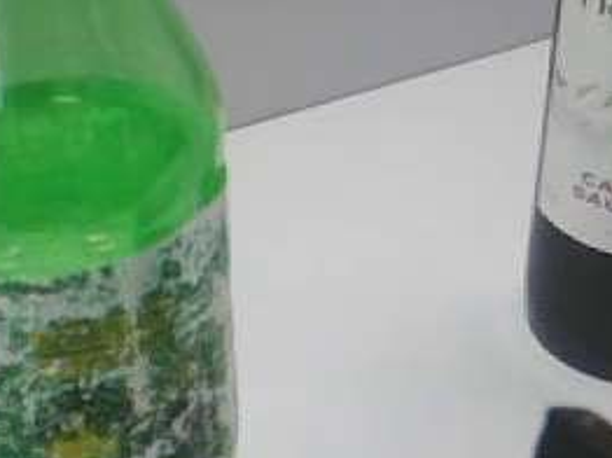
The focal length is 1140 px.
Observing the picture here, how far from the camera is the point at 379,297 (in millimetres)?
385

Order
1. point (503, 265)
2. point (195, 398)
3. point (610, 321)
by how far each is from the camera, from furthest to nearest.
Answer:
point (503, 265) > point (610, 321) > point (195, 398)

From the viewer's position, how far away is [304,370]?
355 mm

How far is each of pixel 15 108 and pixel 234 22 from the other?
30.7 cm

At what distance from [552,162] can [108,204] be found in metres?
0.20

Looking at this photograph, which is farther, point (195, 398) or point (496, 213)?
point (496, 213)

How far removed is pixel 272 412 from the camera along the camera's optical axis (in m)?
0.34

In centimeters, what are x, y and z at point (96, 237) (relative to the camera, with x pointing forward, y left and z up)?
(16.6, 3.1, -0.1)

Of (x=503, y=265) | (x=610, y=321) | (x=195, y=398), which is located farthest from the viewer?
(x=503, y=265)

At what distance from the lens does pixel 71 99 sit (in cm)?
15.9

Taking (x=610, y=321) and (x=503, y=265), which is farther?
(x=503, y=265)

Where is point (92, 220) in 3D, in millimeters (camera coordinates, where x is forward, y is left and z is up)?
(165, 31, 1)

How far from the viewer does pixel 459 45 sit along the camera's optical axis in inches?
20.61

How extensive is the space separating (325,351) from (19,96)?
0.718 ft

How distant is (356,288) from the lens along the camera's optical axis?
38.8 centimetres

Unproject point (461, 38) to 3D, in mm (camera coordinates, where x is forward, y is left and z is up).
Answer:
(522, -69, 85)

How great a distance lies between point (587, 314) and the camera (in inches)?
13.76

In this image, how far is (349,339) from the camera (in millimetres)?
367

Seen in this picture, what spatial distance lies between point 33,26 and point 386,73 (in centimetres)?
36.2

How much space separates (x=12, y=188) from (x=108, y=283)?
0.85 inches

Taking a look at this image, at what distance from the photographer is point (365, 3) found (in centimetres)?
48.5

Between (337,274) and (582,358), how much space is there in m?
0.08
